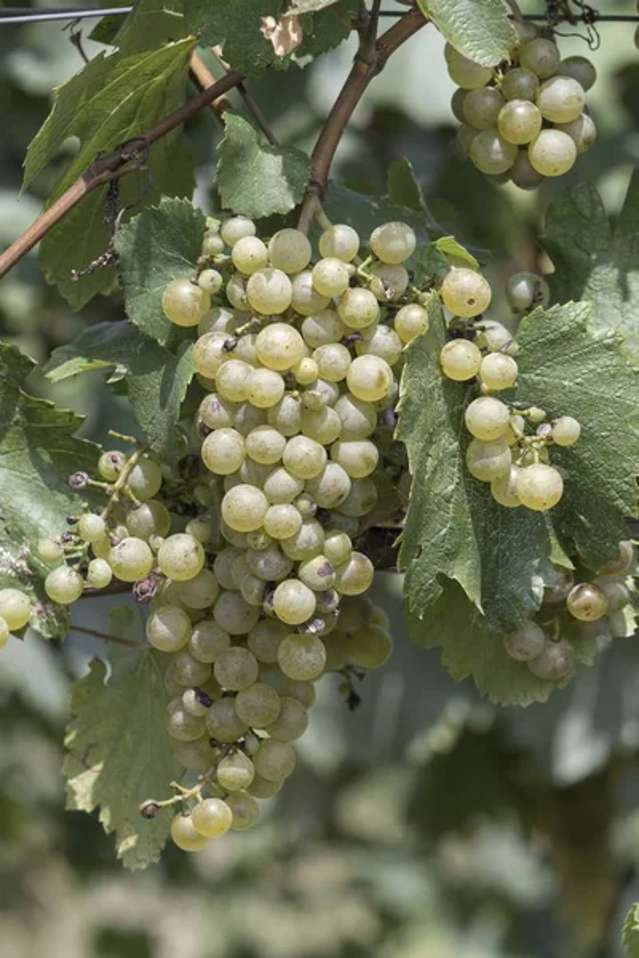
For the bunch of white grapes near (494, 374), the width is 34mm.
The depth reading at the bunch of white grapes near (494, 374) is 697mm.
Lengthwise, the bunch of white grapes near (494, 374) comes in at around 80mm.
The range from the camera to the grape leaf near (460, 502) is 709mm.
